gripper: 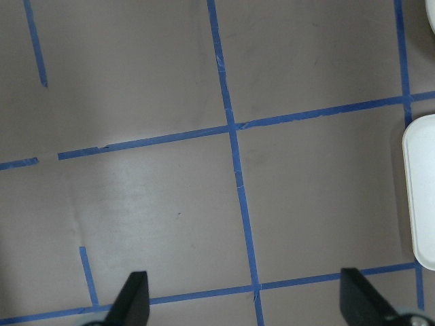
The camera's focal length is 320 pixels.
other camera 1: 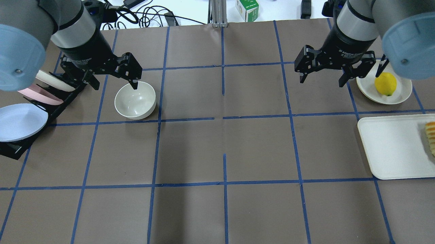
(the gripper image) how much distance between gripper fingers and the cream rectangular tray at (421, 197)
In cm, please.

about 38.8 cm

